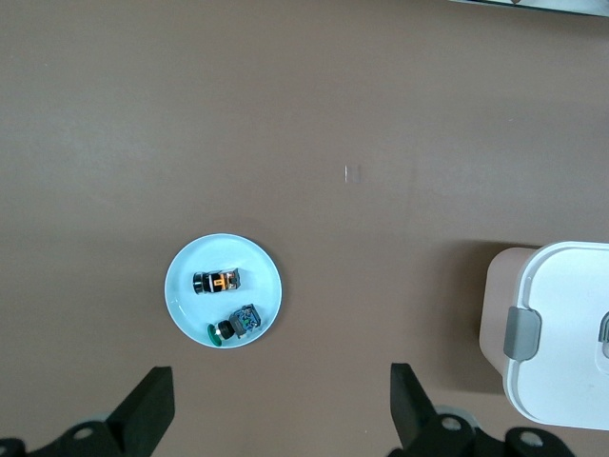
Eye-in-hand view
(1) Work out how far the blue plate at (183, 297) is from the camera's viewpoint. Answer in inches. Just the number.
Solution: 24
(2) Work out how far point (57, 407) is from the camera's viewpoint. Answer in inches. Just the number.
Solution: 24
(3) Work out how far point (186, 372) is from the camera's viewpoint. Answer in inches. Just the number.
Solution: 24
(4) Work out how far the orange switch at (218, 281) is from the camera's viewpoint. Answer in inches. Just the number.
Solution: 22
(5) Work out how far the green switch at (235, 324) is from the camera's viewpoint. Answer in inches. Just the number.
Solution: 23
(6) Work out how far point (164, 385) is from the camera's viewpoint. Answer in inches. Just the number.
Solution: 6
